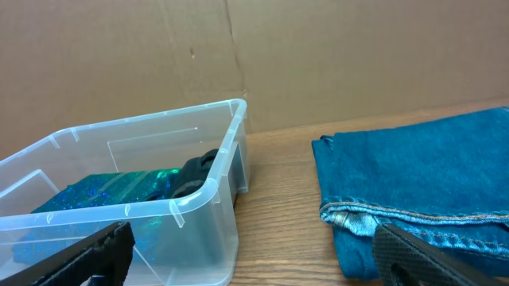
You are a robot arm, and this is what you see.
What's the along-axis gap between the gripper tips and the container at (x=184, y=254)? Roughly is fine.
Looks like 11 cm.
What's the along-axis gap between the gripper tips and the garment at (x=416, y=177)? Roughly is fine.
Looks like 19 cm.
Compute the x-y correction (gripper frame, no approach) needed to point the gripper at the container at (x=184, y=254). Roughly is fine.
Shift 7 cm left and 14 cm down.
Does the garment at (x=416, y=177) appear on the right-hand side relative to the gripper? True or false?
True.
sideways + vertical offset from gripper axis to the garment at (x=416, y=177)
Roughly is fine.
Go 20 cm right and 10 cm down.
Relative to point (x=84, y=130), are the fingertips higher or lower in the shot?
In the shot, the fingertips appear lower than point (x=84, y=130).
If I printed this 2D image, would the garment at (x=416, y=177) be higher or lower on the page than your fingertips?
In the 2D image, the garment at (x=416, y=177) appears higher than the fingertips.
